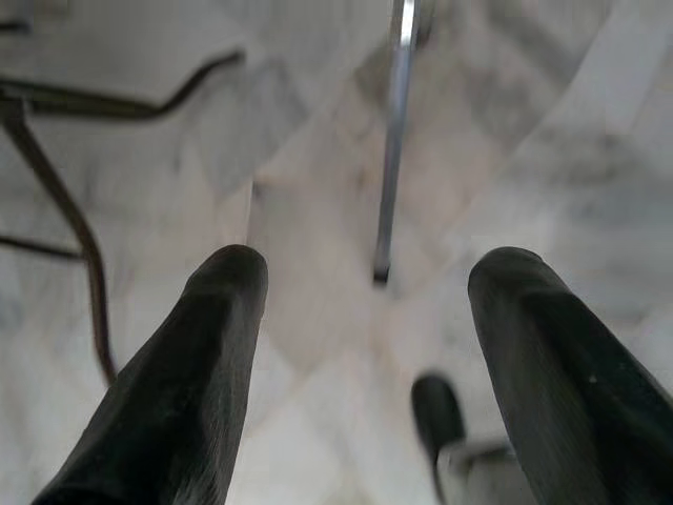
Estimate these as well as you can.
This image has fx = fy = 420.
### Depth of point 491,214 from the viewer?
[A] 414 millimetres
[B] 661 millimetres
B

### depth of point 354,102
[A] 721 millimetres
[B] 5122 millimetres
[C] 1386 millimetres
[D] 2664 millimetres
A

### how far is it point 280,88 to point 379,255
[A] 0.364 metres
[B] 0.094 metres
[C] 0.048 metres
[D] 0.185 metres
A

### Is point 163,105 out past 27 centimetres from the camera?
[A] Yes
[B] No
A

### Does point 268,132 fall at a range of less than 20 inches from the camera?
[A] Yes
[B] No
B

